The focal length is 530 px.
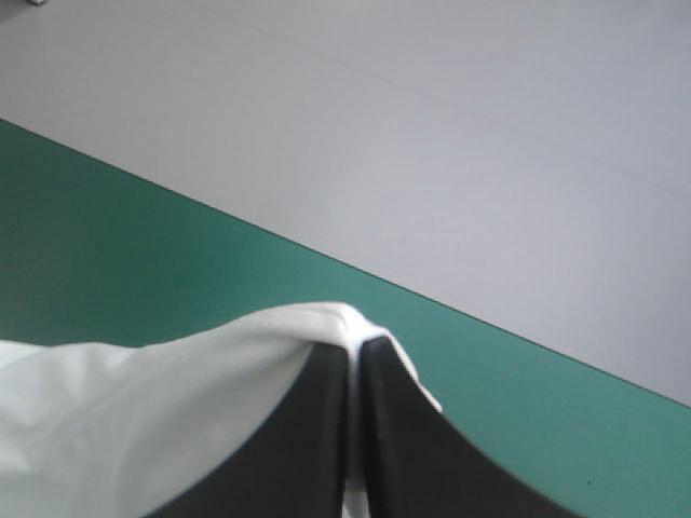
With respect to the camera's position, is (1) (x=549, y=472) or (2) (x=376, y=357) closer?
(2) (x=376, y=357)

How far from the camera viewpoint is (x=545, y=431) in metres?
0.482

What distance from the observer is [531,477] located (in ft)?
1.482

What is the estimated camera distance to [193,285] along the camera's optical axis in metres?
0.496

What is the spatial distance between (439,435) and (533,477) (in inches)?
17.16

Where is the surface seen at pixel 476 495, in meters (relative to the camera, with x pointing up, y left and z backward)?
(-0.031, -0.015, -0.063)

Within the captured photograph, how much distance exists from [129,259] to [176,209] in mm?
76

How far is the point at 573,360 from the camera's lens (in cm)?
54.0

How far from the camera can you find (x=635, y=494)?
0.461 metres

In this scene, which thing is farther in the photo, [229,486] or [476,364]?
[476,364]

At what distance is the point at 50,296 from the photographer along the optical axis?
458 mm

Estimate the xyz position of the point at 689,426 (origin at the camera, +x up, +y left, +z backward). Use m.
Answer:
(-0.188, -0.336, -0.523)

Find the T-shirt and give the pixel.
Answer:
[163,410]

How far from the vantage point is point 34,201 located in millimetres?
514

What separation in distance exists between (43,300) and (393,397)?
0.450m

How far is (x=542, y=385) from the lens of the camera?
1.684ft

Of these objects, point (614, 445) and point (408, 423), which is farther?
point (614, 445)

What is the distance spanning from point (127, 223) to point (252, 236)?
0.120 meters
